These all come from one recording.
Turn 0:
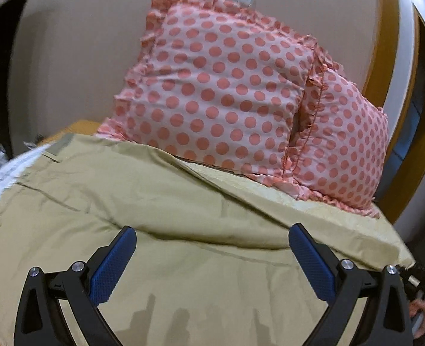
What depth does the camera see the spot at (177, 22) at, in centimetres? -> 33.2 cm
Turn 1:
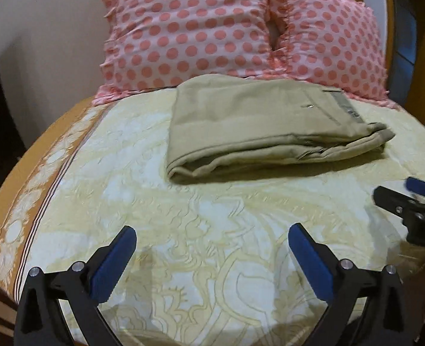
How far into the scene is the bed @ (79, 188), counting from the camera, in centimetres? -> 16.9 cm
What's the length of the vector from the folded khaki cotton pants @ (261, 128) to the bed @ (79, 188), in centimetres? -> 21.0 cm
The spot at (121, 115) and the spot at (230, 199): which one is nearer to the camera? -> the spot at (230, 199)
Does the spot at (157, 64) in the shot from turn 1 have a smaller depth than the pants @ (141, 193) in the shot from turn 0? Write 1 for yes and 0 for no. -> 0
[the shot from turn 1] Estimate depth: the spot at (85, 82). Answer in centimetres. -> 47.7 cm
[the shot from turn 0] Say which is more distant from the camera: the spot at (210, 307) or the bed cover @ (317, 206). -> the bed cover @ (317, 206)
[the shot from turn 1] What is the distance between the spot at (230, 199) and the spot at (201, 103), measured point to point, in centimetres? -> 15.7 cm
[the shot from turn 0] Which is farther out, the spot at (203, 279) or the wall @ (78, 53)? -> the wall @ (78, 53)
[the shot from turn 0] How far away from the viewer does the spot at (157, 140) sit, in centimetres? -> 40.0 cm
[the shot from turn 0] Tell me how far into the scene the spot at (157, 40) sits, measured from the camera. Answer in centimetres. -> 35.2 cm
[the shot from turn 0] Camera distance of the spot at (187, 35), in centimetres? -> 33.9 cm
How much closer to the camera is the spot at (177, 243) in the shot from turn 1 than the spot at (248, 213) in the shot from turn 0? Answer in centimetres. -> 15.9 cm
